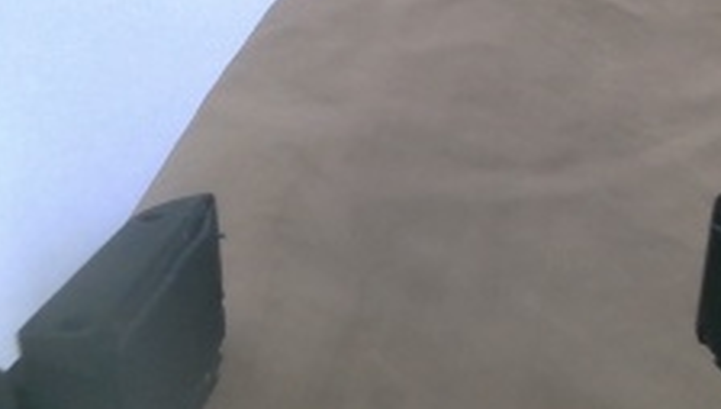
Question: Say the depth of the surface at column 391, row 59. [centimeters]
Answer: 15.6cm.

Question: How far is the surface at column 510, row 391 from where the picture was taken in centimeters?
Answer: 13.0cm.

Question: Distance between the surface at column 217, row 40 and the surface at column 510, row 391 please
[centimeters]
Answer: 13.4cm.

